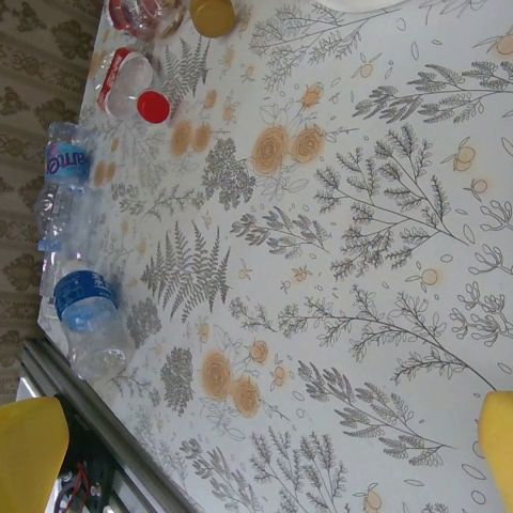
To set a cup down right next to the bottle @ (99, 347), which side of the image should it go on, left or right? left
If the gripper must move toward the red cap @ (152, 104), should it shift right or left in the camera image? left
